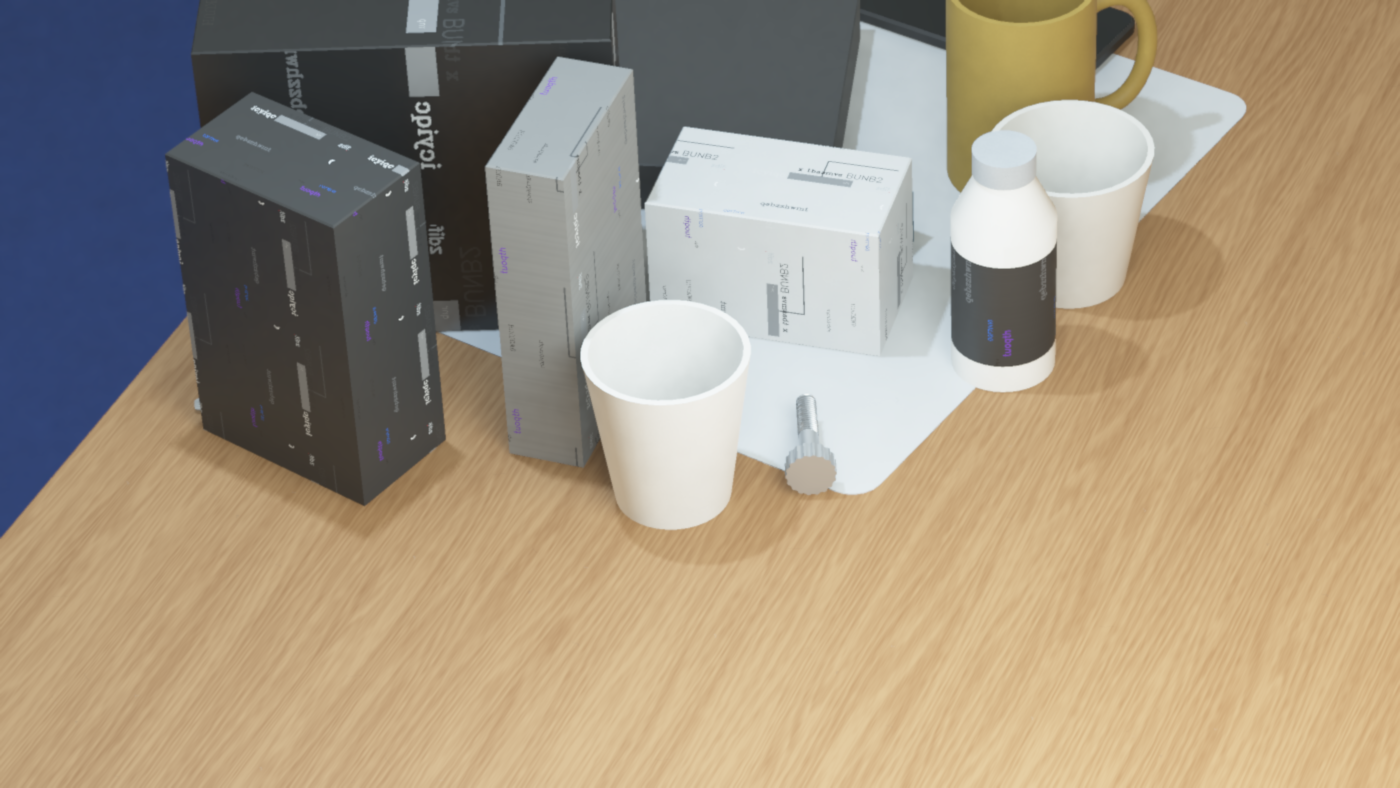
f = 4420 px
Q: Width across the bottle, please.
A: 0.05 metres
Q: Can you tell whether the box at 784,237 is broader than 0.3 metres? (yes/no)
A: no
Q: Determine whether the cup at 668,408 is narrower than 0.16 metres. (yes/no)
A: yes
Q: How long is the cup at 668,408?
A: 0.10 metres
